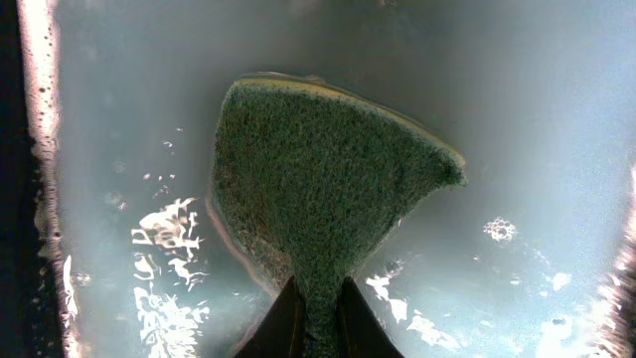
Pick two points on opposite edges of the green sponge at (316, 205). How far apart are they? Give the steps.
True size ~ 5.3 cm
Edges: (217, 131), (375, 249)
Apparent size = sqrt((375 - 217)**2 + (249 - 131)**2) = 197 px
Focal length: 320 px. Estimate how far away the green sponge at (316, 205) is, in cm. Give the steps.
Depth = focal length * true size / apparent size = 320 * 5.3 / 197 = 8.6 cm
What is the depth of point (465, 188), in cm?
9.3
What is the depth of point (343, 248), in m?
0.082
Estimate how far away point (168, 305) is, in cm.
10.2
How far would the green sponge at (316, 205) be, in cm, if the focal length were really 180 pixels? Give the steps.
Depth = focal length * true size / apparent size = 180 * 5.3 / 197 = 4.8 cm
